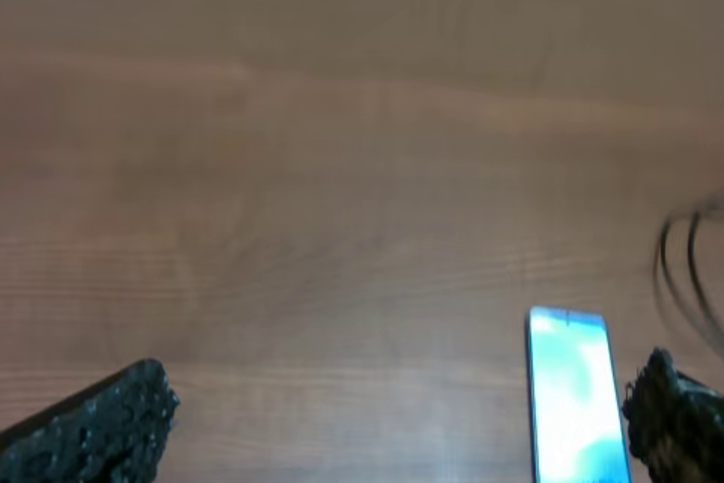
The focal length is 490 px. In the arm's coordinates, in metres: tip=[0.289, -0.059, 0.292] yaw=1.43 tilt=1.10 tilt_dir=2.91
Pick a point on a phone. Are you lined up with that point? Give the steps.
Phone: pixel (578, 431)
Spot straight below the gripper: below the picture
Error right in the picture ≈ 0.192 m
Error up in the picture ≈ 0.065 m
Picture right, in the arm's axes = (cos(yaw), sin(yaw)) = (cos(1.43), sin(1.43)) = (0.140, 0.990)
Picture up, in the arm's axes = (-sin(yaw), cos(yaw)) = (-0.990, 0.140)
Move = error right × picture right + error up × picture up = 0.192 × (0.140, 0.990) + 0.065 × (-0.990, 0.140) = (-0.037, 0.199) m
New position = tip + move = (0.289, -0.059) + (-0.037, 0.199) = (0.252, 0.140) m
Distance to move = √((-0.037)² + 0.199²) = 0.202 m
Lined up (within 0.02 m)? 0.202 ≥ 0.02, so no
